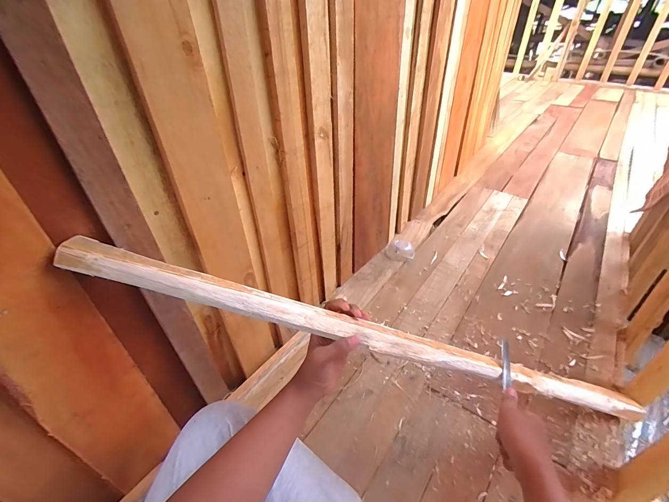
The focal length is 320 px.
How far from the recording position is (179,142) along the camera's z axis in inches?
17.48

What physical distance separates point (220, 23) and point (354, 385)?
0.721 m

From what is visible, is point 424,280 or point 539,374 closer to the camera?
point 539,374

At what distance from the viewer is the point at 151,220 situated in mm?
460

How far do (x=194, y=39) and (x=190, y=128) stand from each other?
0.362ft

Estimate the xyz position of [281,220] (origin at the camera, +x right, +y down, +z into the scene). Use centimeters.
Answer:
(-11.1, -6.3, 67.0)

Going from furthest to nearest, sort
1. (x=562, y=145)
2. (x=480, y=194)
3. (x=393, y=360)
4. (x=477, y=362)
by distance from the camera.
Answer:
(x=562, y=145)
(x=480, y=194)
(x=393, y=360)
(x=477, y=362)

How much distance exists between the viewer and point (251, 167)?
0.564 m

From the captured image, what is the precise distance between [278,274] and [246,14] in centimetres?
46.9

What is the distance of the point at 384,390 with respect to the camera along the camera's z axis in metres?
0.723

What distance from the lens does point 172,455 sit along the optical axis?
44.4cm

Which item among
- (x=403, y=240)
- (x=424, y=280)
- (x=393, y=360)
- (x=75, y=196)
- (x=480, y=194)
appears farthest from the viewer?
(x=480, y=194)

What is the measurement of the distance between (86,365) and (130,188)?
0.817 feet

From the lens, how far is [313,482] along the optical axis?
466 mm

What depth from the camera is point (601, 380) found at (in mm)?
722

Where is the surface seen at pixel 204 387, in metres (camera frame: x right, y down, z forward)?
(-0.255, 0.267, 0.625)

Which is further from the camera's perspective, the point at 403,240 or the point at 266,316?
the point at 403,240

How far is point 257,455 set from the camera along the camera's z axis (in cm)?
41.4

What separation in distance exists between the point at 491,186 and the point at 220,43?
1360 millimetres

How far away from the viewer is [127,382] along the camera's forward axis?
0.490 m

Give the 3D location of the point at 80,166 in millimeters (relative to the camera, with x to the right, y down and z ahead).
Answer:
(-286, -96, 359)

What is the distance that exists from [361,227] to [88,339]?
697 mm

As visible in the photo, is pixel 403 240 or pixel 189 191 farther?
pixel 403 240
